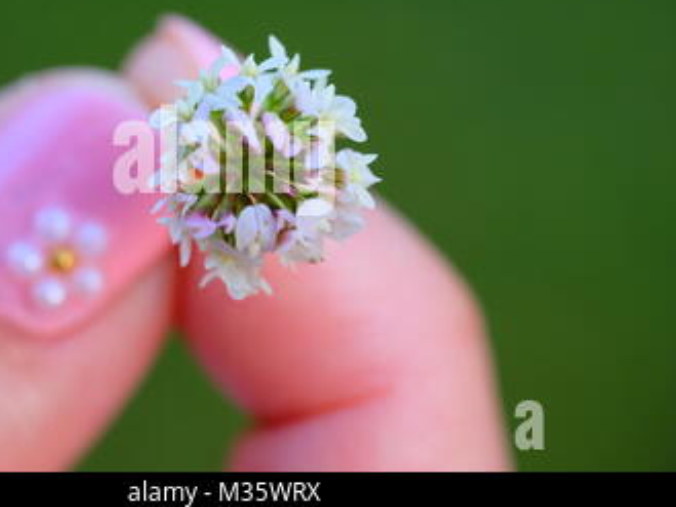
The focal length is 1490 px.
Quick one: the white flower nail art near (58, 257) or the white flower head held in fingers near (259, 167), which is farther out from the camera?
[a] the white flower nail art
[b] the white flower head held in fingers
[a] the white flower nail art
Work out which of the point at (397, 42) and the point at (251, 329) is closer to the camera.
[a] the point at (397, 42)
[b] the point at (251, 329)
[b] the point at (251, 329)
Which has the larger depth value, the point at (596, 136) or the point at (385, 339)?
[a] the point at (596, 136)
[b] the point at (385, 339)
[a] the point at (596, 136)
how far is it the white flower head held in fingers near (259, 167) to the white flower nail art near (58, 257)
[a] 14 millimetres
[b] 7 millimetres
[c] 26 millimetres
[c] 26 millimetres
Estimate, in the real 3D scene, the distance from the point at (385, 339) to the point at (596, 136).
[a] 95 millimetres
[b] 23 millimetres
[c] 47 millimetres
[c] 47 millimetres
